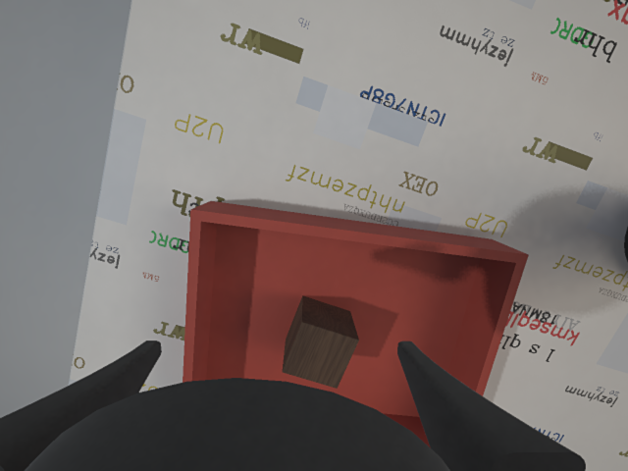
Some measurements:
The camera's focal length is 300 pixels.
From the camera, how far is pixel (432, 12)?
About 0.204 m
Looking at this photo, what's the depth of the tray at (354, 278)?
About 0.245 m
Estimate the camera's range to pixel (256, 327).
About 0.253 m
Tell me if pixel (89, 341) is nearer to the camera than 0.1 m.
No
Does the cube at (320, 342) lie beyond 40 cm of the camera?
No
